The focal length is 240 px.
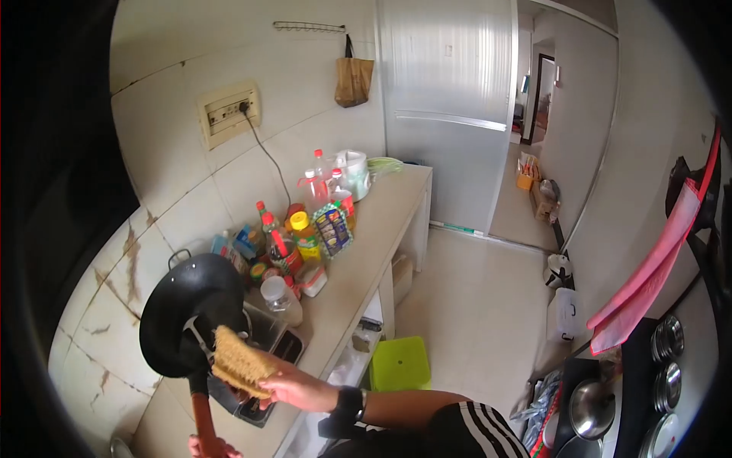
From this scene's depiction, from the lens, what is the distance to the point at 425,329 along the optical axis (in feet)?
4.63

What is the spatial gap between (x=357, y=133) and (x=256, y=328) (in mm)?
1279

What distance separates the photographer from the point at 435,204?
2.00 m

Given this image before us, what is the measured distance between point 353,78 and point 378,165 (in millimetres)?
512

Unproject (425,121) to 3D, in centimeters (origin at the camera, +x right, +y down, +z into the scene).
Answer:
(31.2, -82.7, 149.8)

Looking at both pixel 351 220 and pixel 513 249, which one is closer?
pixel 351 220

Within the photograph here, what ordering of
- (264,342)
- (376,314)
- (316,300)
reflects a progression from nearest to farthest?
(264,342), (316,300), (376,314)

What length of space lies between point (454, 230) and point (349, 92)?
1421 millimetres

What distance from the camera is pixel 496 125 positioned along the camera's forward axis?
4.265 ft

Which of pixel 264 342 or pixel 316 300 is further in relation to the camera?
pixel 316 300

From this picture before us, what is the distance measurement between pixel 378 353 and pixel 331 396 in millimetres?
767

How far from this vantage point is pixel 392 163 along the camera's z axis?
124.2 centimetres

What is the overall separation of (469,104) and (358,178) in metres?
0.96

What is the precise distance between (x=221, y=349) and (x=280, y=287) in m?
0.28

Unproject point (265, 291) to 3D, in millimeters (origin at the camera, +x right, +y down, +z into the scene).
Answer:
(-296, 135, 536)

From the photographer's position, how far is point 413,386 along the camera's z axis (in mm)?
876

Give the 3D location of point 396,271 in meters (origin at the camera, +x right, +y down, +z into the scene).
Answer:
(0.090, 0.202, 1.416)

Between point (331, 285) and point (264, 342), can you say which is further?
point (331, 285)

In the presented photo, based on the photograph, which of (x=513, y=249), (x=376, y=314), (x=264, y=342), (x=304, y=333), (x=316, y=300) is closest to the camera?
(x=264, y=342)

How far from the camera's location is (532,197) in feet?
7.17

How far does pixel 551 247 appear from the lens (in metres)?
1.69

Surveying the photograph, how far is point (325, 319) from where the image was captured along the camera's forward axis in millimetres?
642

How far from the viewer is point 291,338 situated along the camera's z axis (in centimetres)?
52.1
